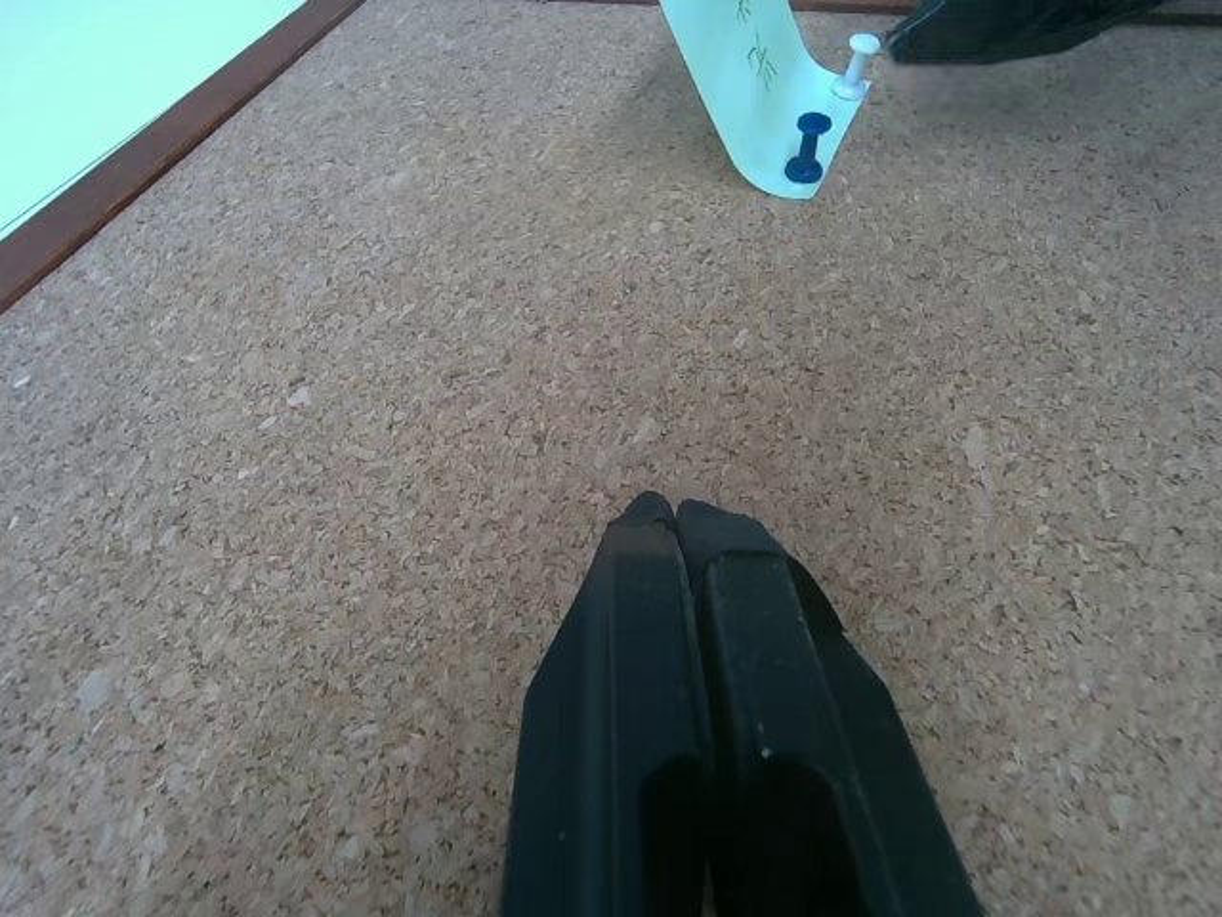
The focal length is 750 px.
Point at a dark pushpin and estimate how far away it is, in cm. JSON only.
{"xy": [804, 170], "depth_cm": 15.3}
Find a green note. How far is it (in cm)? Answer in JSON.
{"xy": [757, 77], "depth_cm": 15.6}
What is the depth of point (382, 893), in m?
0.083
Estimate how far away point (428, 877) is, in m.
0.084
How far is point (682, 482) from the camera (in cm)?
11.2
